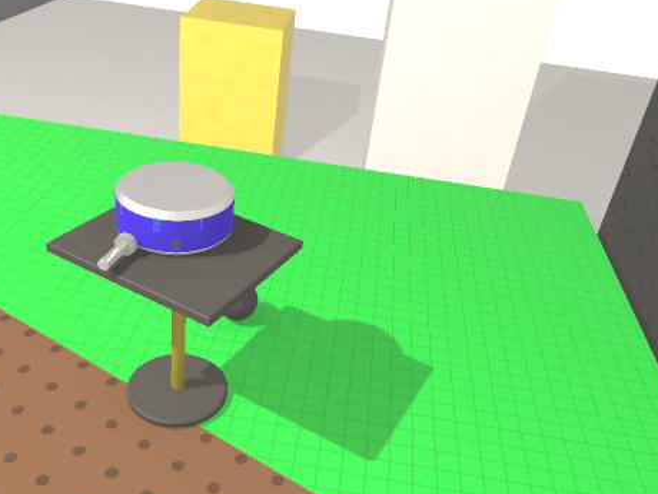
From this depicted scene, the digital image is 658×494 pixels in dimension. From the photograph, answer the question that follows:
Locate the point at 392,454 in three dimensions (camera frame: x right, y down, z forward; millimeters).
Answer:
(50, 164, 546)

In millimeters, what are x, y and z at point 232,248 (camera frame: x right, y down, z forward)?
(-70, 1, 495)

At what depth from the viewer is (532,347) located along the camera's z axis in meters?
0.688

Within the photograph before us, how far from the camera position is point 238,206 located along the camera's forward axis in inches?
33.55

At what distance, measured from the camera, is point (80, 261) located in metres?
0.461

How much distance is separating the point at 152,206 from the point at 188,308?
0.079 meters

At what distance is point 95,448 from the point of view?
511mm

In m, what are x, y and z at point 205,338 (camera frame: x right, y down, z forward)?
(-0.115, 0.085, 0.635)

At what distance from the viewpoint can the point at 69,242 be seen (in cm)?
47.5

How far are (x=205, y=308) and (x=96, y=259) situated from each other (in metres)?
0.090

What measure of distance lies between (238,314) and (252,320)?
28 millimetres

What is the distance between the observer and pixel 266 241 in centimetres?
50.9

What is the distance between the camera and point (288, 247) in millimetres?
506

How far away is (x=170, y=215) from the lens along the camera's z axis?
0.459 m

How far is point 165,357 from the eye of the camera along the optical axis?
59.4 cm

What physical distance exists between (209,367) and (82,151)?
47.2 centimetres
